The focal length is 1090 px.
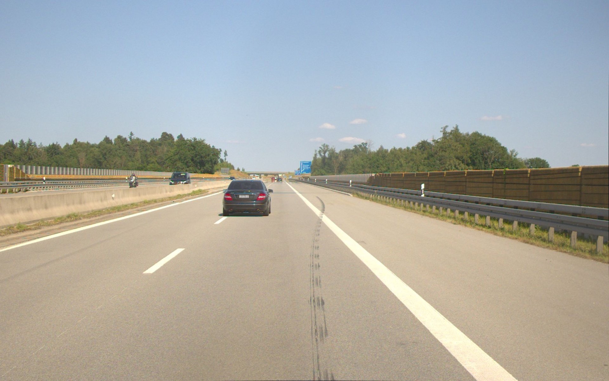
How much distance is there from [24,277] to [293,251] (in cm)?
712

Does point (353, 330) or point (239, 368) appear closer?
point (239, 368)

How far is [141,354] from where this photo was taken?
9252 mm

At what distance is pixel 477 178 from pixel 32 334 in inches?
1463

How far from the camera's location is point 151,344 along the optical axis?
978 centimetres

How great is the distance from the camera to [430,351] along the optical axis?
9591mm

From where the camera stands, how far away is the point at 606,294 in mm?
14295

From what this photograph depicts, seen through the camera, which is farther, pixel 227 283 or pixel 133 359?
pixel 227 283

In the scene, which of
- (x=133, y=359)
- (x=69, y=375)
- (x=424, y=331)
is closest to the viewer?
(x=69, y=375)

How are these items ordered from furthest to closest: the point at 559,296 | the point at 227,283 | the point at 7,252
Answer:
the point at 7,252, the point at 227,283, the point at 559,296

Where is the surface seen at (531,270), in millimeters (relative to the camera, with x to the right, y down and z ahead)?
(3739, 1365, 17726)

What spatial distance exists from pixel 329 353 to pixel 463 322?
241cm

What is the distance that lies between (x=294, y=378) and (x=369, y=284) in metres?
7.21

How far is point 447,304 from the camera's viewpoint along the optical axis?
1322 cm

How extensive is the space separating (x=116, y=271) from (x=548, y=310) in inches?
289

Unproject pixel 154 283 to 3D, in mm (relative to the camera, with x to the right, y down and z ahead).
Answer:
(-2063, 1343, 15184)

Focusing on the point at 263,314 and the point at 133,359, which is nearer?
the point at 133,359

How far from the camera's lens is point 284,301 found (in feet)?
43.6

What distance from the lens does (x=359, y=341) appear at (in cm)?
1010

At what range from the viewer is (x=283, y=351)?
9402 mm

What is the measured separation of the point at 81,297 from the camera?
1350cm

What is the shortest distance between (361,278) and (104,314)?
5.43 m

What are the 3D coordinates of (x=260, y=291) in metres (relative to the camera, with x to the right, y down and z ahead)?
(-0.55, 1.37, 14.38)
